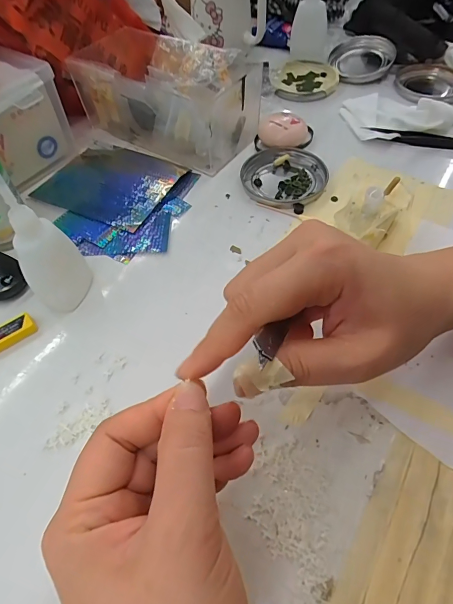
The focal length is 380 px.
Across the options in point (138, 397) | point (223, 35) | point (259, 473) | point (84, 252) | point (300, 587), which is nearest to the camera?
point (300, 587)

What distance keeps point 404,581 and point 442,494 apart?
0.048 m

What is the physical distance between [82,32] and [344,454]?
0.435 m

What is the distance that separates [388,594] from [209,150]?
34.2cm

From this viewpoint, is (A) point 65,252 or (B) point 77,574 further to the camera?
(A) point 65,252

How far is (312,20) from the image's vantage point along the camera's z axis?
46.5 centimetres

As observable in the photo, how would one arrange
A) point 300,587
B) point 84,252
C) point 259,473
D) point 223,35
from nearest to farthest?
point 300,587, point 259,473, point 84,252, point 223,35

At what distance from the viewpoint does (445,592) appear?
176 mm

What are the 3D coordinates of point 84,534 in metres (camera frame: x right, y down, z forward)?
(-0.050, 0.082, 0.134)

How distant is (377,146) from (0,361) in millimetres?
390

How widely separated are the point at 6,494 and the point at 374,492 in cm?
20.7

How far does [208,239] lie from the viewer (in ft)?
1.056

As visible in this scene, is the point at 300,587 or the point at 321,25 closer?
the point at 300,587

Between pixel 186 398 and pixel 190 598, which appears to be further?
pixel 186 398

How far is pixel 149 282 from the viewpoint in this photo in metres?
0.299

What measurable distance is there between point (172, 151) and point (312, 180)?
142 mm

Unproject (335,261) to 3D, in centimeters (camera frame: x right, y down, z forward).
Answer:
(4.4, -1.6, 15.4)

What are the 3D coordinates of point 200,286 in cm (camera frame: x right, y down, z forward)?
(-2.0, -1.2, 29.5)

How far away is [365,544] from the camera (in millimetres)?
192

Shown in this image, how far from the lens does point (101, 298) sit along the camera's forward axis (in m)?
0.291

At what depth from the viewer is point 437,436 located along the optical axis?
0.721 ft

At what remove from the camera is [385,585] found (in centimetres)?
18.0

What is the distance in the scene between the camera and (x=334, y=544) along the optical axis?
194 millimetres
